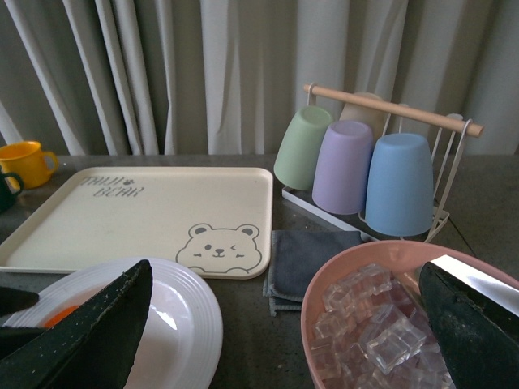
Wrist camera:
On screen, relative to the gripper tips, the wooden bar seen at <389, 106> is higher.
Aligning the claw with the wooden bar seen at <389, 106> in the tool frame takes 0.156 m to the right and 0.034 m down.
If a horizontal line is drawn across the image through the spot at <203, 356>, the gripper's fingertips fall above it.
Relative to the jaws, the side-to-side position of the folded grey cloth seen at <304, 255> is 0.048 m to the right.
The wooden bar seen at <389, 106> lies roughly 0.374 m from the fingertips.
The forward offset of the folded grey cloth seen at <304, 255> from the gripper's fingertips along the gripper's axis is 0.244 m.
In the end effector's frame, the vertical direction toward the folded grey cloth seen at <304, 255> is down.
